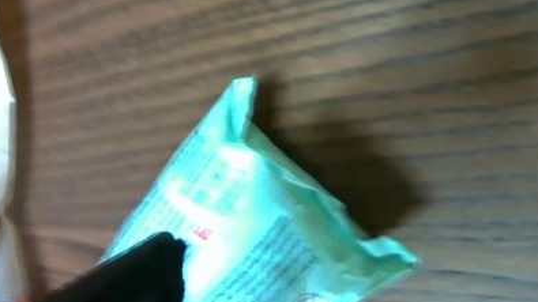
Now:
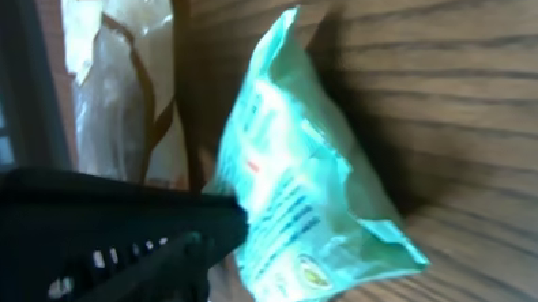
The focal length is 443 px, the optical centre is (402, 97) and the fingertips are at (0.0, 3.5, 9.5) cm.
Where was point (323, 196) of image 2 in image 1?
[317, 234]
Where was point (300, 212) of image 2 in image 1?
[297, 255]
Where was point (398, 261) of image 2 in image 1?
[392, 268]
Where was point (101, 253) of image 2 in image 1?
out of view
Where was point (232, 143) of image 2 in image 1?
[162, 219]
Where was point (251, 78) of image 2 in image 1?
[208, 146]
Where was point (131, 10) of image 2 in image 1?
out of view
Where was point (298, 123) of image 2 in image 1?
[280, 176]
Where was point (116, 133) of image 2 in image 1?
out of view
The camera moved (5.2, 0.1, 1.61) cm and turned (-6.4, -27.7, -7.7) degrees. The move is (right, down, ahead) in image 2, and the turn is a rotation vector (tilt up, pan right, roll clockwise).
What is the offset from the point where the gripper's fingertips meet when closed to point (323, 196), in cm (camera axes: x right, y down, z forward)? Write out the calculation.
Same point in image 1: (317, 234)
Lens distortion: small
Corrected for the turn = (317, 234) rotated by (6.4, 27.7, 7.7) degrees = (520, 185)
Parallax in x = 520 - 323 = 197 px
Pixels from centre = 520 - 402 = 118 px
Depth = (focal length × move right - pixels from centre × move ahead) / parallax = (443 × 5.2 - 118 × 1.61) / 197 = (2303.6 - 189.98) / 197 = 2113.62 / 197 = 10.7 cm
Right of the camera = (x - centre x) × depth / focal length = (323 - 402) × 10.7 / 443 = -1.9 cm
Down from the camera = (y - centre y) × depth / focal length = (196 - 97) × 10.7 / 443 = 2.4 cm
Offset = (right, down, depth) - fingertips = (-1.9, 2.4, 10.7) - (0.0, 3.5, 9.5) = (-1.9, -1.1, 1.2) cm
Between the fingers? no
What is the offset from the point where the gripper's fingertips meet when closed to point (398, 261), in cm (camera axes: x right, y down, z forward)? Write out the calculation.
Same point in image 1: (392, 268)
Lens distortion: small
Corrected for the turn = (392, 268) rotated by (6.4, 27.7, 7.7) degrees = (595, 239)
Parallax in x = 595 - 398 = 197 px
Pixels from centre = 595 - 402 = 193 px
Depth = (focal length × move right - pixels from centre × move ahead) / parallax = (443 × 5.2 - 193 × 1.61) / 197 = (2303.6 - 310.73) / 197 = 1992.87 / 197 = 10.1 cm
Right of the camera = (x - centre x) × depth / focal length = (398 - 402) × 10.1 / 443 = -0.1 cm
Down from the camera = (y - centre y) × depth / focal length = (261 - 97) × 10.1 / 443 = 3.7 cm
Offset = (right, down, depth) - fingertips = (-0.1, 3.7, 10.1) - (0.0, 3.5, 9.5) = (-0.1, 0.2, 0.6) cm
Between the fingers? yes
